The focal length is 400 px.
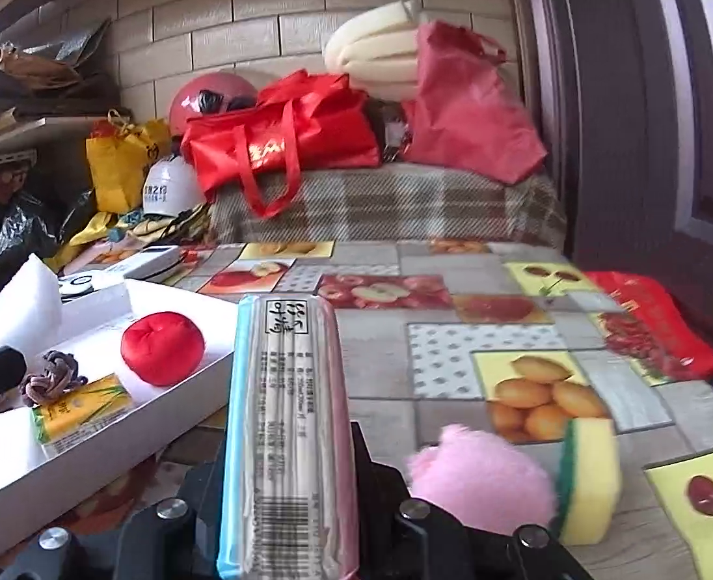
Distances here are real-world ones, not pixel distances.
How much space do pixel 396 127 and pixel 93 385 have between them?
84.7cm

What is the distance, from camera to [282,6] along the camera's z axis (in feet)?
3.09

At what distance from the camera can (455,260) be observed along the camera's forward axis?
0.59 metres

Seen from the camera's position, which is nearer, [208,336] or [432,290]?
[208,336]

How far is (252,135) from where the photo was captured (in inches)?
30.15

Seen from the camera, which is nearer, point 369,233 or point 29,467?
point 29,467

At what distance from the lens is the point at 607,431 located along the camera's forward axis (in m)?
0.18

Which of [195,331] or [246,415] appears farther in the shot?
[195,331]

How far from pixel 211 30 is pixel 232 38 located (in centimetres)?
7.9

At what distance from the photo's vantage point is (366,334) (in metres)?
0.38

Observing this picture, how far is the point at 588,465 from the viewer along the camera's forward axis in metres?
0.16

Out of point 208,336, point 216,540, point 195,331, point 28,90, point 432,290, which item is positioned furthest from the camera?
point 28,90

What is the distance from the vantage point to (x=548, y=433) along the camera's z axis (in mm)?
241

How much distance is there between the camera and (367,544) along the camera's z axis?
6.9 cm

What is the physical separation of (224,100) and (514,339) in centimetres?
82.8

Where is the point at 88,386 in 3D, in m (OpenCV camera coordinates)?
(-0.191, 0.067, 0.235)

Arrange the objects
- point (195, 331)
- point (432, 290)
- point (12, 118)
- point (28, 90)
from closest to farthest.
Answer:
point (195, 331)
point (432, 290)
point (12, 118)
point (28, 90)

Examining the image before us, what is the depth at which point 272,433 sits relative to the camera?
0.247 ft

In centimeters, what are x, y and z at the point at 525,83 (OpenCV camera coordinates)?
(42.6, -50.2, 82.3)

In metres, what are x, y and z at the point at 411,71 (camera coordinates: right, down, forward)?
(0.132, -0.465, 0.766)

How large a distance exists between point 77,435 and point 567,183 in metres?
0.90

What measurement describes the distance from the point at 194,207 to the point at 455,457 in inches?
35.92

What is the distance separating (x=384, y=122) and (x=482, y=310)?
637mm
